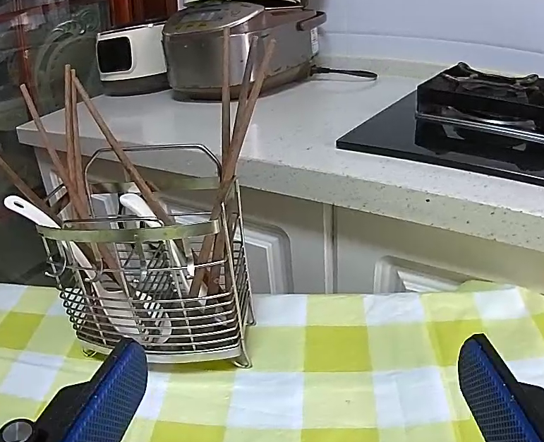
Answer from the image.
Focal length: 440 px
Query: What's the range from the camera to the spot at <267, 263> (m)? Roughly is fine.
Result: 0.61
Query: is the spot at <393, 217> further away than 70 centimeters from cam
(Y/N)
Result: N
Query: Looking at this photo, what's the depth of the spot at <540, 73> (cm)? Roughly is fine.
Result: 76
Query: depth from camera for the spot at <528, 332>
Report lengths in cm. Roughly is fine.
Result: 35
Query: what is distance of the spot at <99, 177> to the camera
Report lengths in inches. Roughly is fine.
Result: 31
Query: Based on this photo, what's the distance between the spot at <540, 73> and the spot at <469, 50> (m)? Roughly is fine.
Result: 0.16
